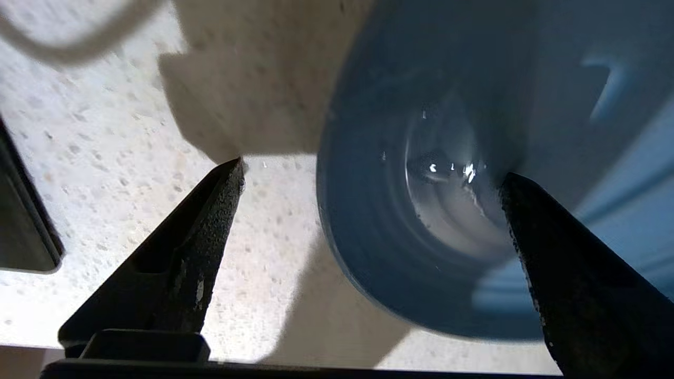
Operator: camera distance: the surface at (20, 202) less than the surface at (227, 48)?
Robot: No
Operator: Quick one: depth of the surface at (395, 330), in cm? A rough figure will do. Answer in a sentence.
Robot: I'd estimate 21 centimeters.
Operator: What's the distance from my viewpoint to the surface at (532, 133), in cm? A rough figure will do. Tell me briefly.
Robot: Close to 12 centimeters.
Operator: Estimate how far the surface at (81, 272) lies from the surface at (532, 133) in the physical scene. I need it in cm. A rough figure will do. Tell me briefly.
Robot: Approximately 20 centimeters.
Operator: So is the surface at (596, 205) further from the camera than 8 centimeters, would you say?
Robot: Yes
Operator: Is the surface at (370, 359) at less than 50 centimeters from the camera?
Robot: Yes
